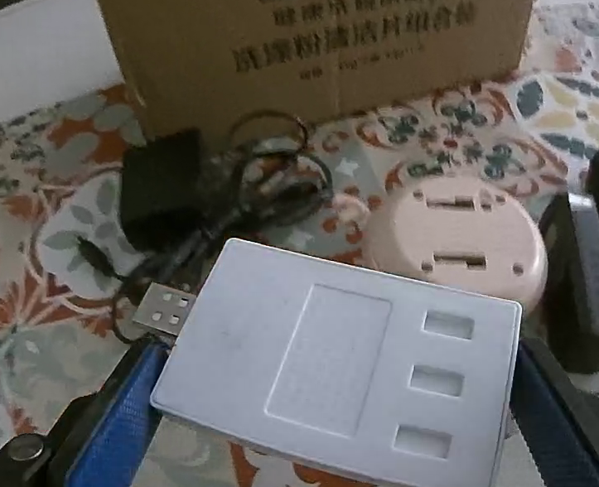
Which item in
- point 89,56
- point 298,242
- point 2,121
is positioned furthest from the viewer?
point 89,56

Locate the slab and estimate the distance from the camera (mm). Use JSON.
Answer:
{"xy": [342, 377], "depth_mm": 105}

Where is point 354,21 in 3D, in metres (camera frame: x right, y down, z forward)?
(0.025, -0.107, 0.229)

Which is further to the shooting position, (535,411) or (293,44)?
(293,44)

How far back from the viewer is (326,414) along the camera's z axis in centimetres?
10.1

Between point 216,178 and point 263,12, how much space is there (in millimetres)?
79

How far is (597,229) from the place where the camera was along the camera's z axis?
18.0 cm

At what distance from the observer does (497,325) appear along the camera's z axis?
0.108 m

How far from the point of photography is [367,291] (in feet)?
0.379

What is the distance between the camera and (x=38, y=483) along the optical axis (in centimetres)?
7.0

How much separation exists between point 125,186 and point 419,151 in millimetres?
148

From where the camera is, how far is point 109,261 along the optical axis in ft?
0.760

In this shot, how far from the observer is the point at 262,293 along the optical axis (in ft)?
0.385

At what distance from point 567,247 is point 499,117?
119mm

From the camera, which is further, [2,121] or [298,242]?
[2,121]

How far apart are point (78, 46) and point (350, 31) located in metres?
0.276

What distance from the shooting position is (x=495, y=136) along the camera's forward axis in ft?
0.847

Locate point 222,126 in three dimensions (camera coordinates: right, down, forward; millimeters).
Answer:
(-40, -59, 253)
